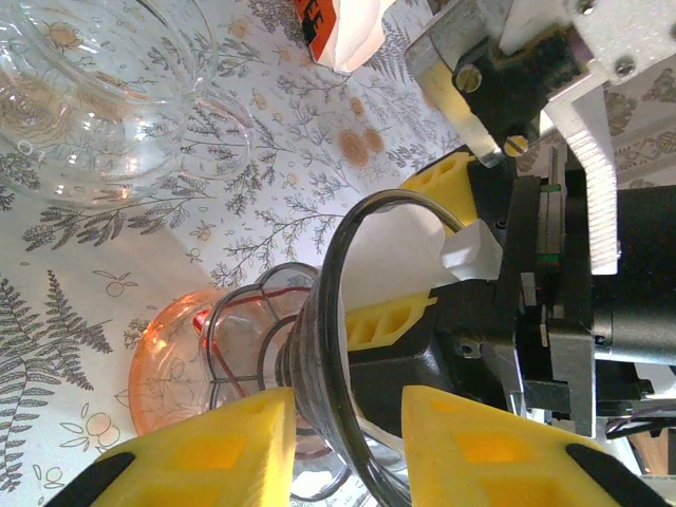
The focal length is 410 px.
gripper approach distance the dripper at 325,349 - 1.2 cm
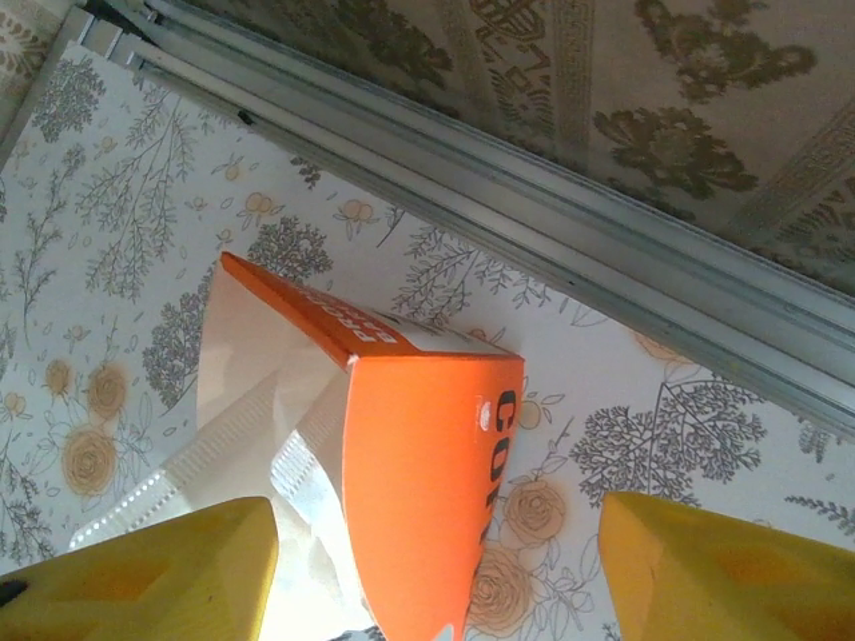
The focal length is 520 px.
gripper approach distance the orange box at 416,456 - 4.8 cm
